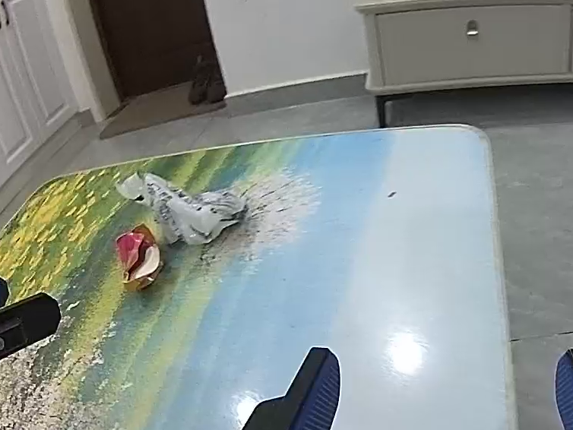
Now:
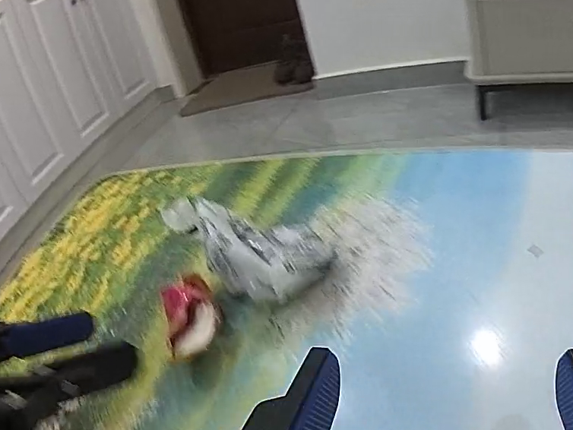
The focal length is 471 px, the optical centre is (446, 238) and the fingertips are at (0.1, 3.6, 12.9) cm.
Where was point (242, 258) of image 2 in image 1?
[180, 208]
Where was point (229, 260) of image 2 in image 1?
[170, 211]
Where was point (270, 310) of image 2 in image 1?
[201, 251]
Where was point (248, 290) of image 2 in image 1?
[183, 236]
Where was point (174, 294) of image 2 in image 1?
[129, 239]
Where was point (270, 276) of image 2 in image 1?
[200, 220]
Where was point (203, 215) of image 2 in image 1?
[150, 182]
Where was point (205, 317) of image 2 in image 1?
[152, 256]
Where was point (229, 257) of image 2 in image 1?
[170, 207]
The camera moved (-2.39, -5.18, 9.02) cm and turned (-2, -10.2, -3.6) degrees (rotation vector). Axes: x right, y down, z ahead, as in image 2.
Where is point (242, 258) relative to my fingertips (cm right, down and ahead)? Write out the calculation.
Same point in image 1: (180, 208)
Lens distortion: too large to triangulate
Estimated depth ~ 22.8 cm
Right of the camera ~ -10.6 cm
Down from the camera ~ 1.0 cm
From the fingertips = (right, down, depth) - fingertips = (-10.6, 1.0, 22.8) - (0.1, 3.6, 12.9) = (-10.7, -2.6, 9.9) cm
If I closed now, would that point be between the fingertips? no
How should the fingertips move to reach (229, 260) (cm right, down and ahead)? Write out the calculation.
Same point in image 1: (170, 211)
Lens distortion: too large to triangulate
Estimated depth ~ 23.1 cm
Right of the camera ~ -11.5 cm
Down from the camera ~ 1.2 cm
From the fingertips = (right, down, depth) - fingertips = (-11.5, 1.2, 23.1) - (0.1, 3.6, 12.9) = (-11.6, -2.4, 10.2) cm
If I closed now, would that point be between the fingertips? no
